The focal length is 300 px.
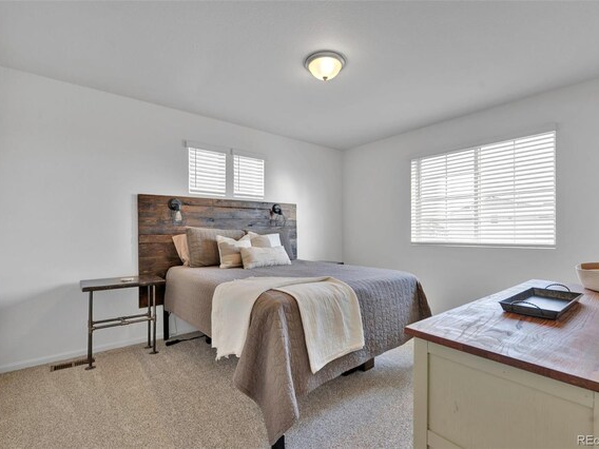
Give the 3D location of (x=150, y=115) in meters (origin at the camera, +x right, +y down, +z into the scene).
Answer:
(-1.65, -1.21, 3.37)

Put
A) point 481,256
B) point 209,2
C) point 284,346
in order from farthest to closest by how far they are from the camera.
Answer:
point 481,256
point 209,2
point 284,346

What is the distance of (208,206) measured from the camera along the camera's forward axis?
3.73 metres

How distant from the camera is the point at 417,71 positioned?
2.61m

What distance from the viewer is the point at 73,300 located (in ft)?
9.51

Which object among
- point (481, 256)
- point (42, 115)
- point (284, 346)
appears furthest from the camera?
point (481, 256)

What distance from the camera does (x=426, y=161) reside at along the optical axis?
4.04 m

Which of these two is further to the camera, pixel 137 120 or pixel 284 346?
pixel 137 120

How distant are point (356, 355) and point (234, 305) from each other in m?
0.92

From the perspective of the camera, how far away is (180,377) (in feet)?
7.94

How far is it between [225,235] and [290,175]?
62.2 inches

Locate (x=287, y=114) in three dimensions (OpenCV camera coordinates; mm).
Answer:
(-143, -1343, 3647)

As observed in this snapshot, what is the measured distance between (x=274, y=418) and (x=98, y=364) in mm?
2060

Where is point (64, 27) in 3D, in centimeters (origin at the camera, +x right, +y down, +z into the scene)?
(-164, -138, 214)

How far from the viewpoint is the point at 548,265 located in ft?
9.65

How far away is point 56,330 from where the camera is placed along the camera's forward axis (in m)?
2.82

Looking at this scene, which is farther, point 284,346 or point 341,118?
point 341,118

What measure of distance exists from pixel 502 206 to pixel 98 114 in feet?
14.4

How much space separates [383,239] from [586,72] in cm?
283

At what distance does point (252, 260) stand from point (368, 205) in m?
2.45

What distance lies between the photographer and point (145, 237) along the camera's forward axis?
329 centimetres

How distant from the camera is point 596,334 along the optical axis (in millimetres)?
934

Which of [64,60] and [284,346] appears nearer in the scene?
[284,346]
